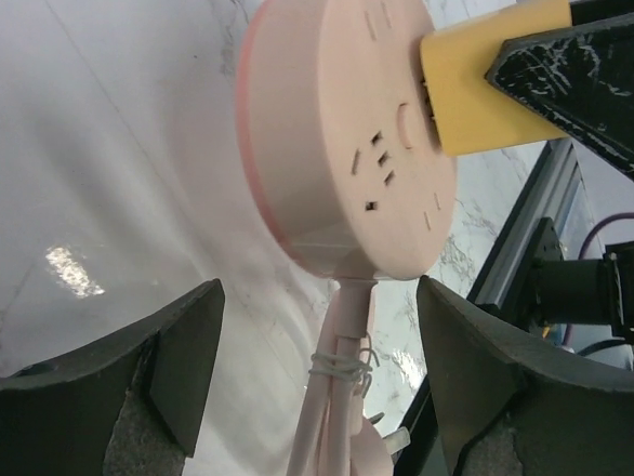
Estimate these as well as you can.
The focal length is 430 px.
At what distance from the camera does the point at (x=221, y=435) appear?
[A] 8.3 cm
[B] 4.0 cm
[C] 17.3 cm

C

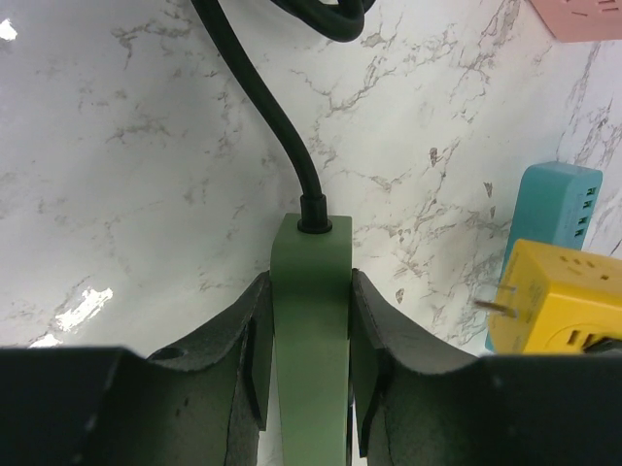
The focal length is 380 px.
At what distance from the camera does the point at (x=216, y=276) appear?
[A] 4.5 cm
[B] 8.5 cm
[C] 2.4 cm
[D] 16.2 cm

D

